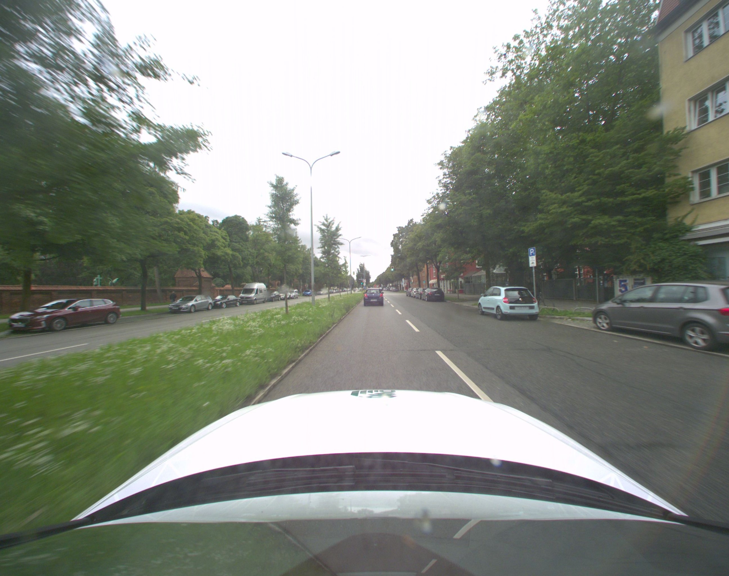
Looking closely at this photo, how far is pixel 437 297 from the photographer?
2817 cm

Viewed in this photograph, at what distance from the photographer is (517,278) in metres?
27.5

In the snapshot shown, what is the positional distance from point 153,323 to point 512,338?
60.8ft

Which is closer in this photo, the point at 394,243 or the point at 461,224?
the point at 461,224

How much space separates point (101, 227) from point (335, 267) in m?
19.8

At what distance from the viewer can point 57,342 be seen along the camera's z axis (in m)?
9.91

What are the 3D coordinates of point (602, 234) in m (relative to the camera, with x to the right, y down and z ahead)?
(13.16, -2.92, 15.45)

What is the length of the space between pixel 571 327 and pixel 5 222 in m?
13.7

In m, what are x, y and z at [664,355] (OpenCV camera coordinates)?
(6.33, 1.47, 5.86)

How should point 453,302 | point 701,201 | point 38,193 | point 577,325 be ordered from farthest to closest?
point 453,302
point 701,201
point 577,325
point 38,193

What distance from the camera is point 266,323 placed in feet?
27.8

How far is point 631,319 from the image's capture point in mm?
8021

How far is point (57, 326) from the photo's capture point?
13.4 m

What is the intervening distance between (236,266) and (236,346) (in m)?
29.3

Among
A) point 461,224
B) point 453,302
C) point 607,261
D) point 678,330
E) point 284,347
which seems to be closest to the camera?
point 284,347

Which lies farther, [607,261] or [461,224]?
[461,224]

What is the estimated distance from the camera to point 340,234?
23801 millimetres

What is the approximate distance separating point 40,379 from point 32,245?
1.70 m

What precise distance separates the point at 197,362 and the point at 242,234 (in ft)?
118

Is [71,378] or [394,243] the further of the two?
[394,243]

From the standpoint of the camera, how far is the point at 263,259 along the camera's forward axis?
4228cm

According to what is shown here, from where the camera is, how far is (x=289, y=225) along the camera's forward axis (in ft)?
39.1

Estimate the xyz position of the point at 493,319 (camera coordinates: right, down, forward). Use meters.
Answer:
(5.74, 1.54, 12.66)
